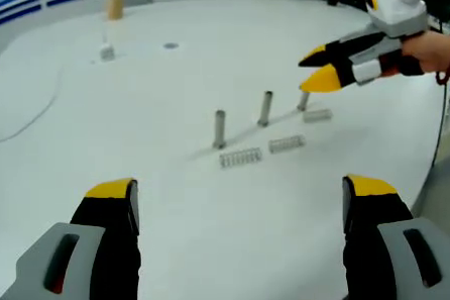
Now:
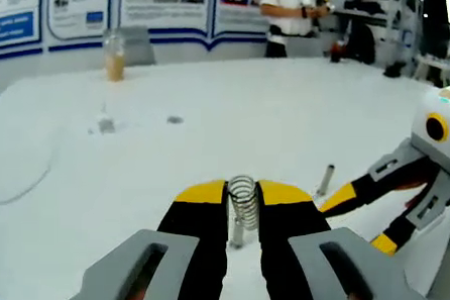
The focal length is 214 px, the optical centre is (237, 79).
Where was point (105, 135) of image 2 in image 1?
[106, 63]
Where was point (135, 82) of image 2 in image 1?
[134, 18]
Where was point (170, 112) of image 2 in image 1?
[166, 40]
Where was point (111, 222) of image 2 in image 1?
[109, 132]
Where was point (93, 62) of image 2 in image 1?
[92, 7]
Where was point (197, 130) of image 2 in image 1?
[191, 53]
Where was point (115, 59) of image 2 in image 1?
out of view
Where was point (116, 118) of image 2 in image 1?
[116, 48]
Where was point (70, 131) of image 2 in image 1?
[73, 65]
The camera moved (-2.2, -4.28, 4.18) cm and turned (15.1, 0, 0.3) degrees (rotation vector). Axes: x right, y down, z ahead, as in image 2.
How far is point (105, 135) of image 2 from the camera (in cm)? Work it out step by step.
In image 1: (106, 63)
Lens distortion: too large to triangulate
Estimated depth ≈ 39.0 cm
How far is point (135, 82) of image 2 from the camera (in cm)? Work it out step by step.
In image 1: (134, 18)
Lens distortion: too large to triangulate
Estimated depth ≈ 74.0 cm
